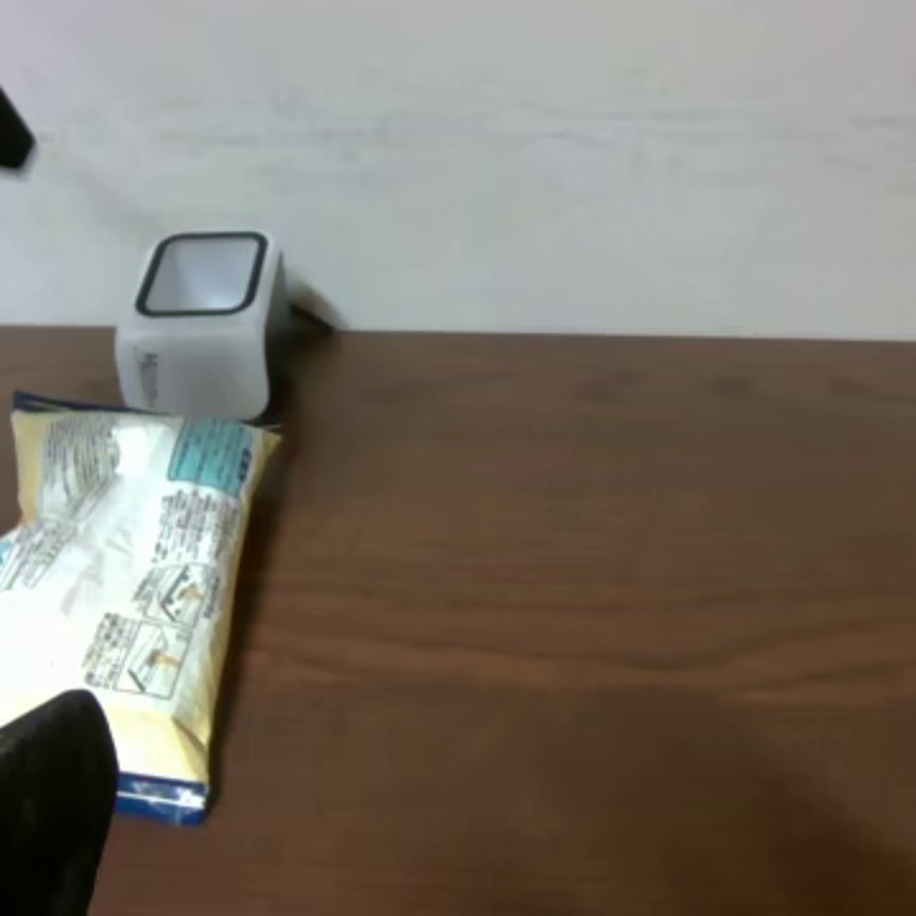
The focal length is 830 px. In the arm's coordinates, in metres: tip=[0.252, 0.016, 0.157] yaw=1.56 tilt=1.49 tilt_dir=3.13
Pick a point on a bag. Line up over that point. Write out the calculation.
Bag: at (85, 606)
Spot straight below the gripper: below the picture
Gap right in the picture ~ -0.162 m
Gap up in the picture ~ 0.171 m
Picture right, in the arm's axes = (cos(yaw), sin(yaw)) = (cos(1.56), sin(1.56)) = (0.011, 1.000)
Picture up, in the arm's axes = (-sin(yaw), cos(yaw)) = (-1.000, 0.011)
Move = gap right * picture right + gap up * picture up = -0.162 * (0.011, 1.000) + 0.171 * (-1.000, 0.011) = (-0.173, -0.160) m
Target = tip + move = (0.252, 0.016) + (-0.173, -0.160) = (0.079, -0.144) m
Length of the move = sqrt((-0.173)**2 + (-0.160)**2) = 0.236 m
Lined up before moving (within 0.02 m)? 0.236 >= 0.02, so no
